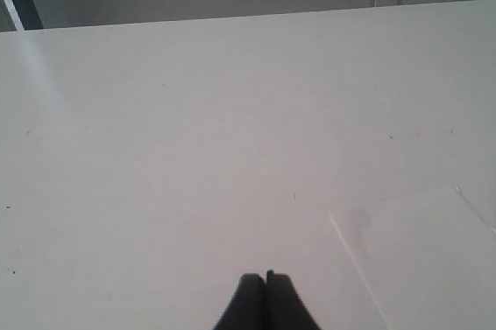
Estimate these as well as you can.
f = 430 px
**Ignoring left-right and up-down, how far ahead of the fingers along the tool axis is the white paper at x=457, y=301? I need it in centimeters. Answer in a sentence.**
Projected onto the approach axis, the distance from the fingertips to the white paper at x=457, y=301 comes to 12.4 cm.

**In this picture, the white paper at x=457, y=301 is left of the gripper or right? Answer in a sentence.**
Aligning the TCP with the white paper at x=457, y=301 requires a shift to the right.

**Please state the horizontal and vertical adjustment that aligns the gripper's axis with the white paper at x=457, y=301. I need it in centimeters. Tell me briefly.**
You'd move 11.9 cm to the right and 8.5 cm down.

